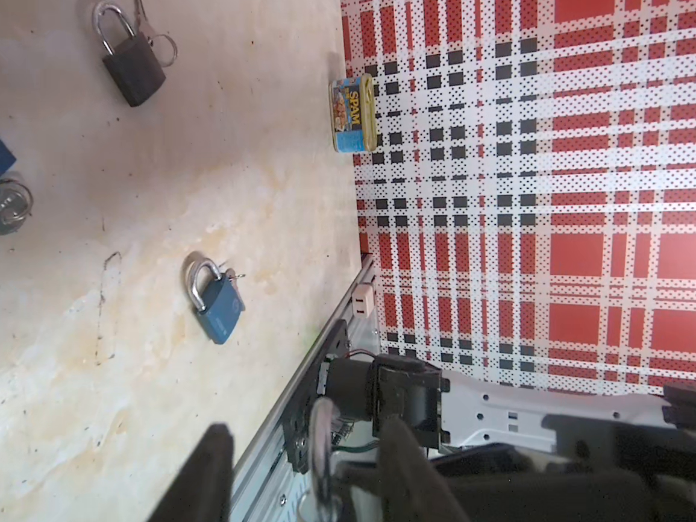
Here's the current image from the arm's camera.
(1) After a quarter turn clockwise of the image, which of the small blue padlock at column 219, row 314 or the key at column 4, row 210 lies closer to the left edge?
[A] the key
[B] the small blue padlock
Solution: B
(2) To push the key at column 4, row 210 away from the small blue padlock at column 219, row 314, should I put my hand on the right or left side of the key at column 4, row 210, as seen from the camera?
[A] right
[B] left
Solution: A
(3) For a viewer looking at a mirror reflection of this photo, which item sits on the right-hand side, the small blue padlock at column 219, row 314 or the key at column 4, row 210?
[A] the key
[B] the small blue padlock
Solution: A
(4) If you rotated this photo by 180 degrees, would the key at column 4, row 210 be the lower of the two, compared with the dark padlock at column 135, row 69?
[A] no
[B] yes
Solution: A
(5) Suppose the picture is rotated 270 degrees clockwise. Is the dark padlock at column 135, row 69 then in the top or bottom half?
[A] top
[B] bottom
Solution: B
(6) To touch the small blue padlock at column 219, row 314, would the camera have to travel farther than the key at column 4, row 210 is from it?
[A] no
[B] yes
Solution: B
